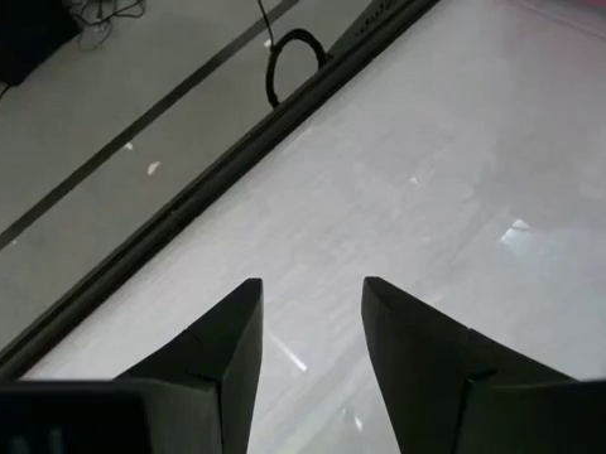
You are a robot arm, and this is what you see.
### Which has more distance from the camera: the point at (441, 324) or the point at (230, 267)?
the point at (230, 267)

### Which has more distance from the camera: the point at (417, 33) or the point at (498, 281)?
the point at (417, 33)

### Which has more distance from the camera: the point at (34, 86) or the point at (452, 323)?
the point at (34, 86)

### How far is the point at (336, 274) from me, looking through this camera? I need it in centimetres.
roughly 31.6 centimeters

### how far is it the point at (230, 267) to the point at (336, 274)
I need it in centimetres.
roughly 8.7 centimeters

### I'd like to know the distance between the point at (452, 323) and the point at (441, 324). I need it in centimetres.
roughly 0.2 centimeters

